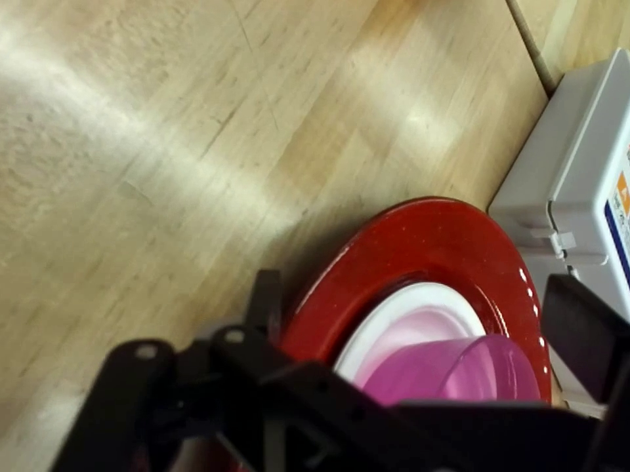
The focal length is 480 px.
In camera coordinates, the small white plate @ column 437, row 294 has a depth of 23.8 cm.
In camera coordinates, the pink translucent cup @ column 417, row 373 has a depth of 21.1 cm.
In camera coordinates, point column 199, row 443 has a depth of 16.7 cm.
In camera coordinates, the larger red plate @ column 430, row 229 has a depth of 23.1 cm.
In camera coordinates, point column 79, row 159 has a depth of 14.4 cm.
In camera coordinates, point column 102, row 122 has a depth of 14.8 cm.
